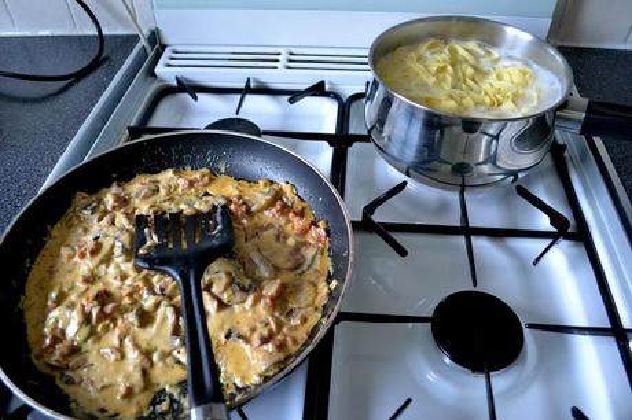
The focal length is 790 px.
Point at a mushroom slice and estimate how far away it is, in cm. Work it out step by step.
Location: (227, 282)
Edges: (208, 266), (246, 297)
Span in the image = √((246 − 208)² + (297 − 266)²) = 49 px
Real span ≈ 3.9 cm
Distance = focal length × real span / span in the image = 790 × 3.9 / 49 = 62.9 cm
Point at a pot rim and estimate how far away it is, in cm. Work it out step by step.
Location: (520, 32)
Edges: (368, 52), (572, 80)
Span in the image = √((572 − 368)² + (80 − 52)²) = 206 px
Real span ≈ 17.7 cm
Distance = focal length × real span / span in the image = 790 × 17.7 / 206 = 67.9 cm
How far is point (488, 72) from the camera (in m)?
0.725
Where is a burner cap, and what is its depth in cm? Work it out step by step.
Location: (477, 331)
Edges: (434, 309), (520, 352)
Span in the image = √((520 − 434)² + (352 − 309)²) = 96 px
Real span ≈ 7.2 cm
Distance = focal length × real span / span in the image = 790 × 7.2 / 96 = 59.2 cm
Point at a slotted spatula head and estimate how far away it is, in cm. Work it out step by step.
Location: (182, 239)
Edges: (135, 249), (231, 231)
Span in the image = √((231 − 135)² + (249 − 231)²) = 98 px
Real span ≈ 7.8 cm
Distance = focal length × real span / span in the image = 790 × 7.8 / 98 = 62.9 cm
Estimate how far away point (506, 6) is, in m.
0.825
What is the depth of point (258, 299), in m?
0.626
